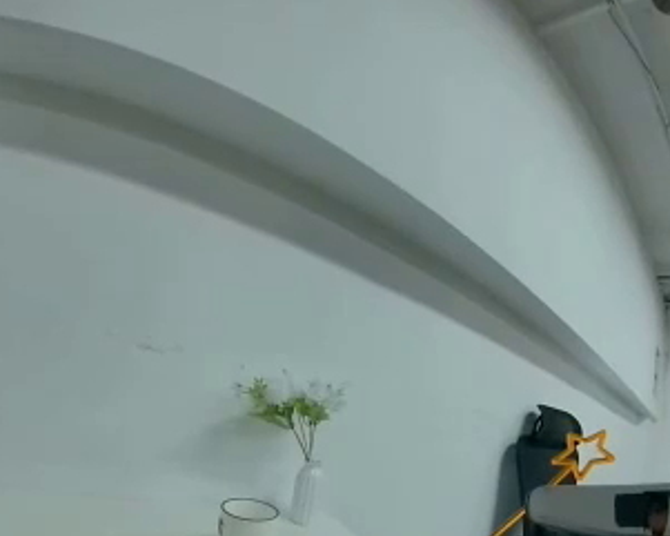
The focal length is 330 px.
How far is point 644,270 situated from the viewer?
2466 millimetres

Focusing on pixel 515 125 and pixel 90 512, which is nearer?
pixel 90 512

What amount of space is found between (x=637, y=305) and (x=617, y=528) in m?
2.949

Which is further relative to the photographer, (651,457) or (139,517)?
(651,457)

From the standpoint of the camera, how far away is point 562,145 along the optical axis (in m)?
1.468

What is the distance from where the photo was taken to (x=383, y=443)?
0.762 metres

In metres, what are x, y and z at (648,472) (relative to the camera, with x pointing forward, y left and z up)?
(2.456, -3.735, -2.079)

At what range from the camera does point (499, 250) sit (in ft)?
3.009

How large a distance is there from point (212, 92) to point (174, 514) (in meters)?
0.725

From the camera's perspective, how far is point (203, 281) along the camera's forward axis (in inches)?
25.10

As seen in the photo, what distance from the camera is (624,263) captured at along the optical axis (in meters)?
1.922

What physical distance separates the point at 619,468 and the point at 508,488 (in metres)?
2.338

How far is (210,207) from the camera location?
67.8 cm

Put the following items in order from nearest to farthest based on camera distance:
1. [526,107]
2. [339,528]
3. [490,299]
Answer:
[339,528], [490,299], [526,107]

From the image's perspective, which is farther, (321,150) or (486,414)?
(486,414)

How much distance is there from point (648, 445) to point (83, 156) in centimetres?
511.7

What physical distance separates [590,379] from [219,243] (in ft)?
7.150

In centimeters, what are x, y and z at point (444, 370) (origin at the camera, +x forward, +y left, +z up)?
(93.4, -32.6, -29.3)

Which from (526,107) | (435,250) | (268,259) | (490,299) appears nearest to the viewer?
(268,259)

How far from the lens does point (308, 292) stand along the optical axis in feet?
2.465

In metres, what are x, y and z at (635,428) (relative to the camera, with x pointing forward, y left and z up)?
(2.478, -3.211, -1.439)

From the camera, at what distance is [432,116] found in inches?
34.22

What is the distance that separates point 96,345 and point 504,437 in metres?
1.292
